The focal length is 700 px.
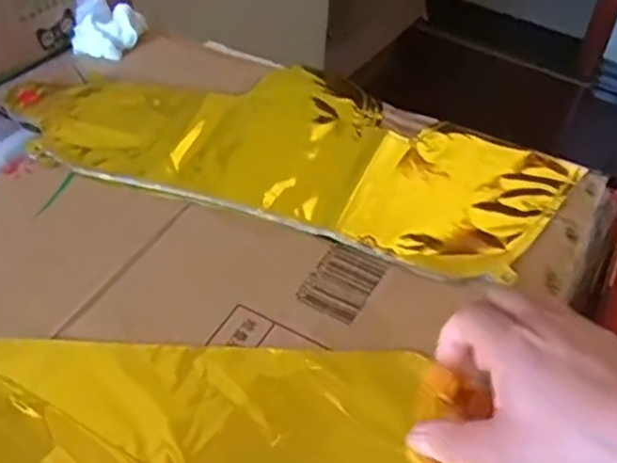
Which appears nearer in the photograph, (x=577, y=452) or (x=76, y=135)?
(x=577, y=452)

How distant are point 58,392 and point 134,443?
5.1 cm

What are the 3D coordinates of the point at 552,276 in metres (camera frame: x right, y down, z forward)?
(0.161, 0.029, 0.463)

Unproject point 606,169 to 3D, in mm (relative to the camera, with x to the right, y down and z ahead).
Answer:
(881, -182, 2079)

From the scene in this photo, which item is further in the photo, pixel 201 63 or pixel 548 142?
pixel 548 142

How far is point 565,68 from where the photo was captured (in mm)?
2027

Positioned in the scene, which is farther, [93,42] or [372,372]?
[93,42]

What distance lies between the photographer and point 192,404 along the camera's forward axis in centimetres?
37.3

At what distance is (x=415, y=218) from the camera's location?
483mm

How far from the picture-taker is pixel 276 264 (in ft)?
1.48

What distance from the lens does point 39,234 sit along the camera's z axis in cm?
46.3

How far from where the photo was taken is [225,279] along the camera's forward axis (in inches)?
17.33

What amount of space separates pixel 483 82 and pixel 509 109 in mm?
129

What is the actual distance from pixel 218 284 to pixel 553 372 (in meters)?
0.21

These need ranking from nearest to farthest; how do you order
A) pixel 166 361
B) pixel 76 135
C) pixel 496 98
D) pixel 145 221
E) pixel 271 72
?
pixel 166 361
pixel 145 221
pixel 76 135
pixel 271 72
pixel 496 98

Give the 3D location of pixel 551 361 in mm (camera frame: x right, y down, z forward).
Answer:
(112, 60, 324)

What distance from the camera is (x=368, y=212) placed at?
487 mm

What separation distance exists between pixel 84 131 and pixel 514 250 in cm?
32.7

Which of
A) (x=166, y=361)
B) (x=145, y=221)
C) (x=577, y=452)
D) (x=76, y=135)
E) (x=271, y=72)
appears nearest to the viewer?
(x=577, y=452)

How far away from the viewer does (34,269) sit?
44.2 centimetres

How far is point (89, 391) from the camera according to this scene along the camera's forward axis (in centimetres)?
37.4

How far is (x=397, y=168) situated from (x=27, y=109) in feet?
0.95

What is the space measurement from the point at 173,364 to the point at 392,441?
12.7 centimetres
